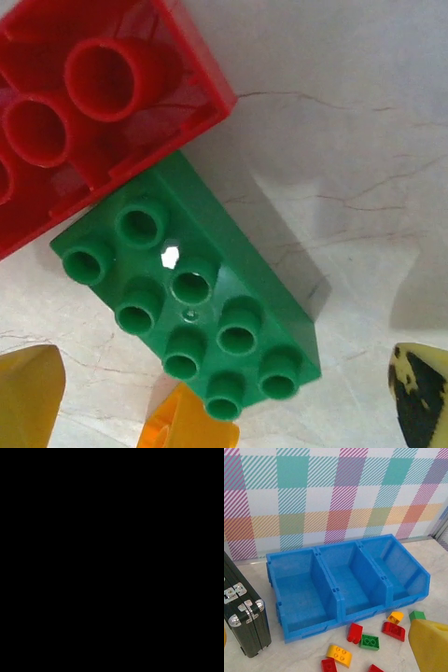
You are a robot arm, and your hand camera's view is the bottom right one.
| lateral correction for the black case at (224, 592) | Left. |
| estimated depth of the black case at (224, 592) | 13 in. |
